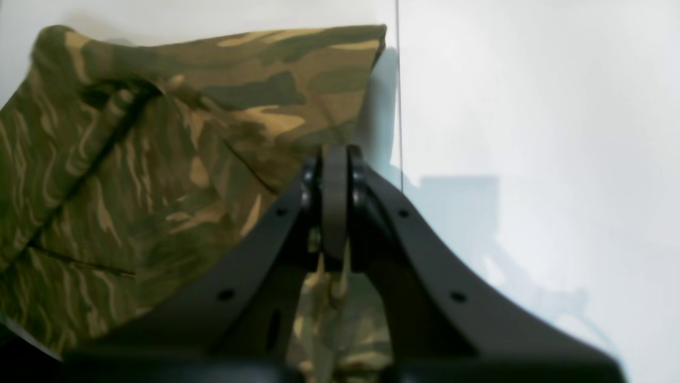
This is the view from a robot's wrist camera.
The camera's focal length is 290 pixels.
> Using depth, how far is the point at (95, 155) from the point at (518, 26)? Reply in plain English.
Straight-line distance, the point at (95, 155) to the point at (518, 26): 31.0 centimetres.
> Find the depth of the t-shirt at (160, 160). Reply in plain English.
The t-shirt at (160, 160) sits 22.1 centimetres from the camera.
